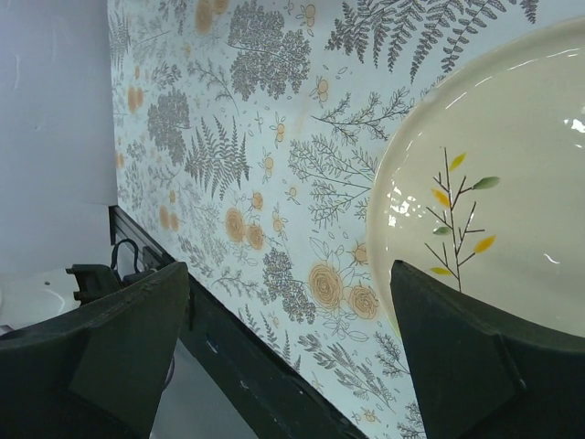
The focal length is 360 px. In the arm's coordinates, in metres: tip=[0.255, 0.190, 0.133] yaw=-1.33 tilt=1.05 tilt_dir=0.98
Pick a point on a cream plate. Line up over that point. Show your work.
Cream plate: pixel (478, 197)
Spot straight below the gripper: (429, 234)
Offset right in the image: about 0.028 m
Offset up in the image: about 0.025 m
Image right, in the arm's axes = (cos(yaw), sin(yaw)) = (cos(-1.33), sin(-1.33)) = (0.238, -0.971)
Image up, in the arm's axes = (-sin(yaw), cos(yaw)) = (0.971, 0.238)
Move = offset right * image right + offset up * image up = 0.028 * (0.238, -0.971) + 0.025 * (0.971, 0.238) = (0.031, -0.021) m
Target = tip + move = (0.255, 0.190) + (0.031, -0.021) = (0.286, 0.169) m
Length of the move = sqrt(0.031^2 + (-0.021)^2) = 0.037 m
Lined up before the move (within 0.02 m)? 0.037 >= 0.02, so no
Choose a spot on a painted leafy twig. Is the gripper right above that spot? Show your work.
Painted leafy twig: pixel (445, 194)
Spot straight below the gripper: (429, 234)
Offset right in the image: about 0.008 m
Offset up in the image: about 0.026 m
Image right, in the arm's axes = (cos(yaw), sin(yaw)) = (cos(-1.33), sin(-1.33)) = (0.238, -0.971)
Image up, in the arm's axes = (-sin(yaw), cos(yaw)) = (0.971, 0.238)
Move = offset right * image right + offset up * image up = 0.008 * (0.238, -0.971) + 0.026 * (0.971, 0.238) = (0.027, -0.002) m
Target = tip + move = (0.255, 0.190) + (0.027, -0.002) = (0.282, 0.188) m
Length of the move = sqrt(0.027^2 + (-0.002)^2) = 0.027 m
Lined up (within 0.02 m)? 0.027 >= 0.02, so no
